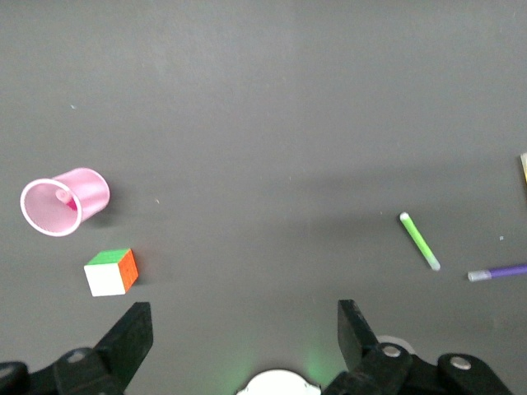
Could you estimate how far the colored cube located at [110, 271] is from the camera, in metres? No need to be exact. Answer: Around 0.55 m.
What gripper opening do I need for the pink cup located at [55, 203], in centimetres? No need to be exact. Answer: Around 9 cm across.
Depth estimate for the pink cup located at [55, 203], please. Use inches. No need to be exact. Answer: It's about 21 in away.
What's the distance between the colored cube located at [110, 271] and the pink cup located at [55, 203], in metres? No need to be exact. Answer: About 0.14 m apart.
